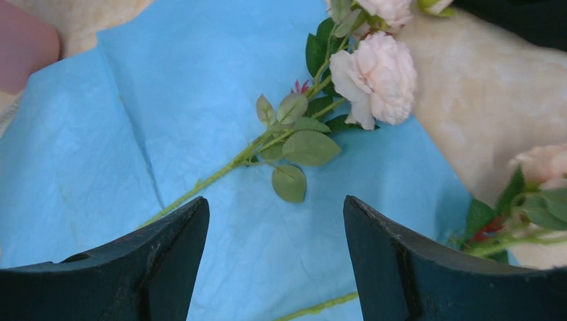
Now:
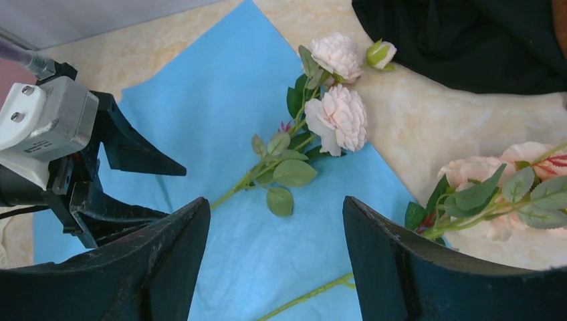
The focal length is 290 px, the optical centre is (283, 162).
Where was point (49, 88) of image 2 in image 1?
moved
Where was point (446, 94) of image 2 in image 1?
[526, 53]
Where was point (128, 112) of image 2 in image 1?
[105, 60]
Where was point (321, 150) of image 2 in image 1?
[348, 120]
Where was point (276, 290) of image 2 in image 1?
[280, 293]
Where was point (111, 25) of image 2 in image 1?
out of view
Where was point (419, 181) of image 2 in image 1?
[476, 170]
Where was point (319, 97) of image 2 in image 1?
[349, 50]
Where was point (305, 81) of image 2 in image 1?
[332, 27]
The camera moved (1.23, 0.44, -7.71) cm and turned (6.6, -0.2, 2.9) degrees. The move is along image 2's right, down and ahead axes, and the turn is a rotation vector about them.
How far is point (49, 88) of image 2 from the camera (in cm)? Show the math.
In image 1: it moved, so can't triangulate
Depth ≈ 16.8 cm
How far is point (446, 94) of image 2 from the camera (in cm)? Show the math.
In image 1: (526, 53)
Lens distortion: small
With the camera's turn undone = (526, 53) rotated by (-6.6, 0.2, -2.9) degrees = (514, 78)
Disparity in x = 514 - 446 = 68 px
Pixels from centre = 514 - 283 = 231 px
Depth = (focal length × move right - pixels from centre × move ahead) / disparity = (290 × 1.23 - 231 × (-7.71)) / 68 = (356.7 - (-1781.01)) / 68 = 2137.71 / 68 = 31.4 cm
